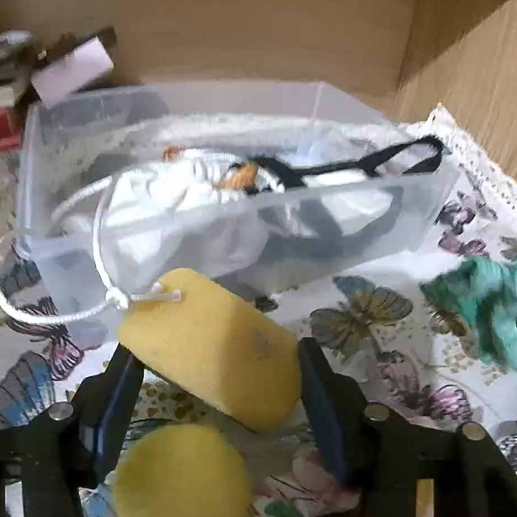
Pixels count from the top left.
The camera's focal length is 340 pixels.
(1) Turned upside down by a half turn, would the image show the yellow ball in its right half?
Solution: yes
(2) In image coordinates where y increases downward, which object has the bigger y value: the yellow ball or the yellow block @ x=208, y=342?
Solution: the yellow ball
